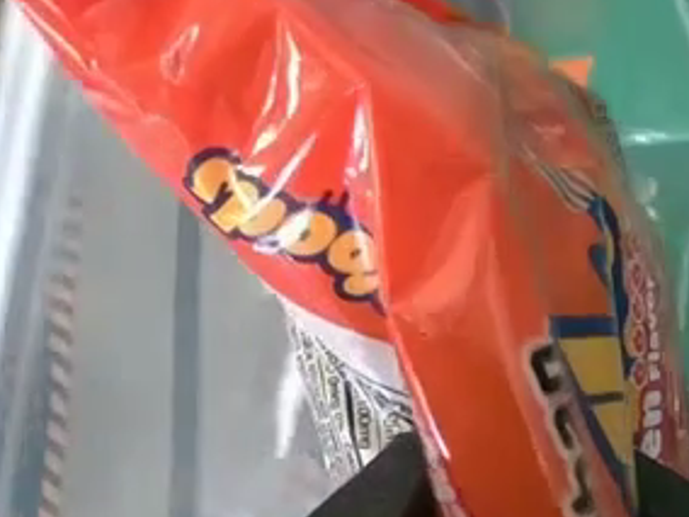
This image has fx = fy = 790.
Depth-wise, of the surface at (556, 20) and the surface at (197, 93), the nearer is the surface at (197, 93).
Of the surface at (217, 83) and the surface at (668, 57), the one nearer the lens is the surface at (217, 83).
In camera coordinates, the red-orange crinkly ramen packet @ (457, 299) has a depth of 7.3 cm.
